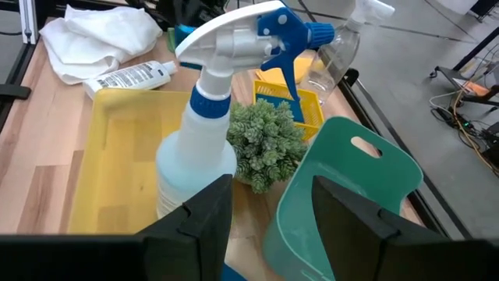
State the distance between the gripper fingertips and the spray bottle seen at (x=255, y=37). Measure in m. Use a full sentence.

From the end effector fingertips to the spray bottle seen at (x=255, y=37) it is 0.105 m.

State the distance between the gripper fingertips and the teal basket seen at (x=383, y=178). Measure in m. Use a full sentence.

From the end effector fingertips to the teal basket it is 0.432 m.

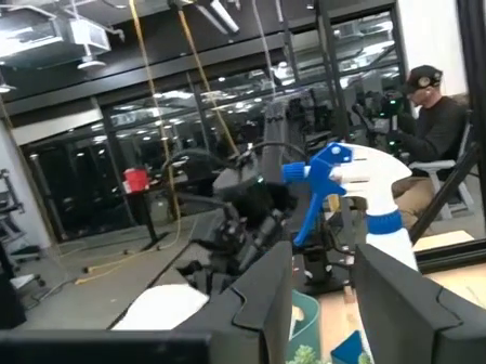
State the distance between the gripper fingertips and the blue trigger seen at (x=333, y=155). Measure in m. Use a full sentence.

From the end effector fingertips to the blue trigger seen at (x=333, y=155) it is 0.214 m.

